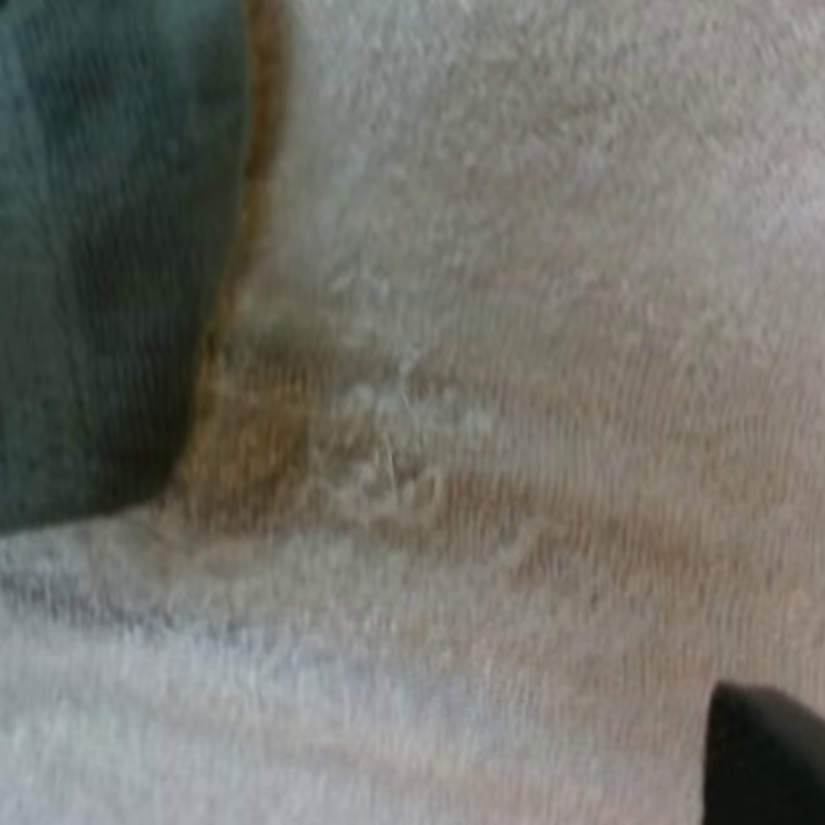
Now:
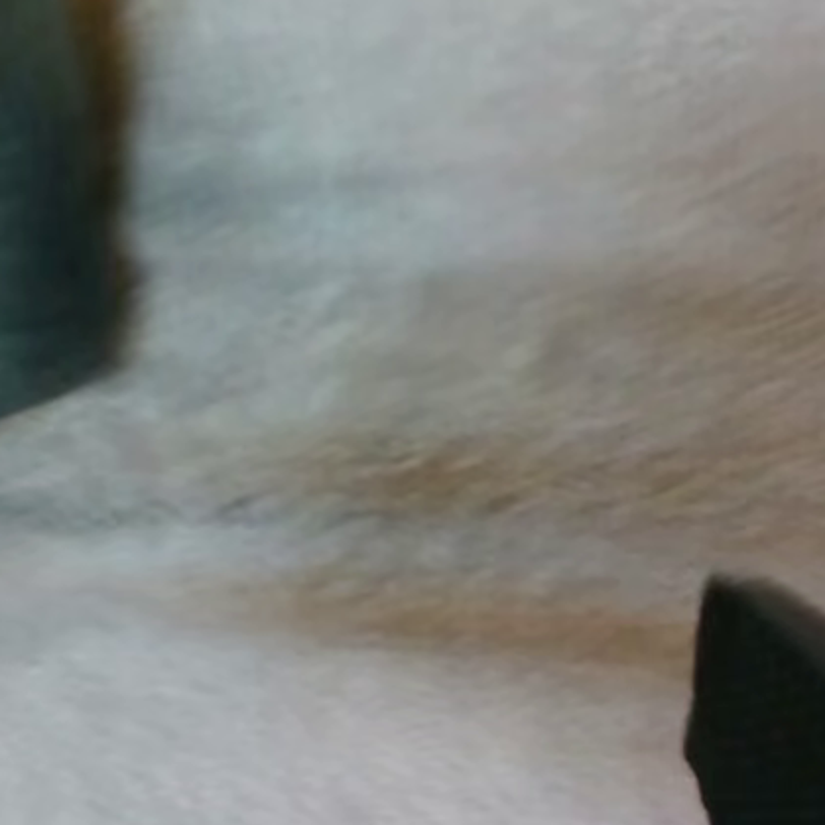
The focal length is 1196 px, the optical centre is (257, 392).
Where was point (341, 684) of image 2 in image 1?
[283, 794]
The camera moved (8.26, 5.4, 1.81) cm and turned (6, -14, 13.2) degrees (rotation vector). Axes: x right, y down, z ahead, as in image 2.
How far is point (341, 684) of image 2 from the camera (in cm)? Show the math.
Same point in image 1: (283, 794)
Lens distortion: small
Corrected for the turn = (283, 794) rotated by (-6, 14, -13.2) degrees = (705, 908)
Shift in x = 705 - 341 = 364 px
Pixels from centre = 705 - 257 = 448 px
Depth = (focal length · move right - pixels from centre · move ahead) / shift = (1196 · 8.26 - 448 · 1.81) / 364 = (9878.96 - 810.88) / 364 = 9068.08 / 364 = 24.9 cm
